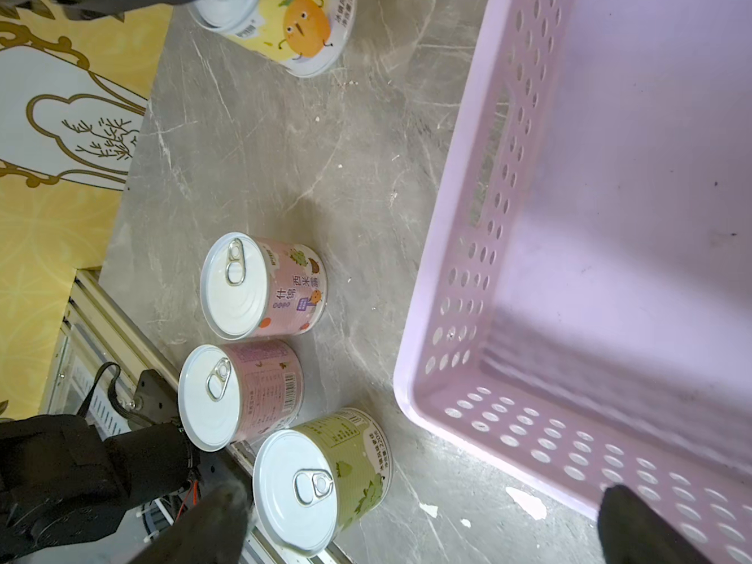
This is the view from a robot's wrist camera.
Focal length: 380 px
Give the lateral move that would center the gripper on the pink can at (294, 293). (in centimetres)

left: 9.1 cm

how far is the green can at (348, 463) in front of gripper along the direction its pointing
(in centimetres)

around 11.0 cm

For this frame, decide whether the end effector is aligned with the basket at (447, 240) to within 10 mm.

nope

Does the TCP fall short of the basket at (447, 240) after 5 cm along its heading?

yep

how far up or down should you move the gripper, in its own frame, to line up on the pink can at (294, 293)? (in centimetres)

down: 4.5 cm

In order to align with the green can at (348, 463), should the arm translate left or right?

left

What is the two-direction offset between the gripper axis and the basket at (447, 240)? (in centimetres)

right: 1.6 cm, up: 2.4 cm

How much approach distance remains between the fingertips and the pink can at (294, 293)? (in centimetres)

around 19.3 cm

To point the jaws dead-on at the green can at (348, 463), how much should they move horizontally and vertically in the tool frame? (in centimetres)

left: 4.3 cm, down: 11.7 cm

